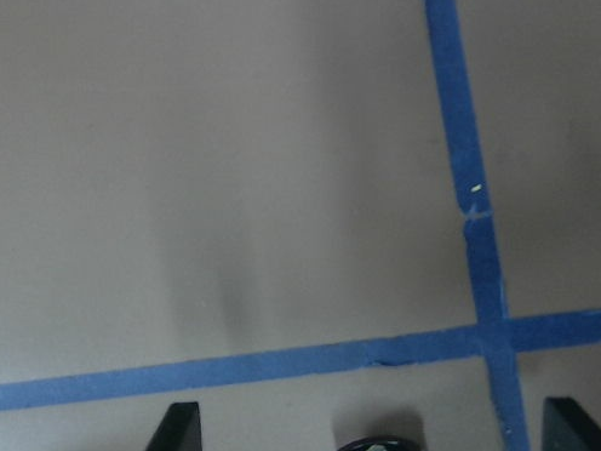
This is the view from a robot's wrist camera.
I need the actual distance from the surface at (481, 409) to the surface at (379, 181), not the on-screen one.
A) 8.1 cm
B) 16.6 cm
A) 8.1 cm

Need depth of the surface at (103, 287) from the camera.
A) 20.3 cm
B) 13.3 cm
A) 20.3 cm

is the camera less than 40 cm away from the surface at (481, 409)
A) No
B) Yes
B) Yes

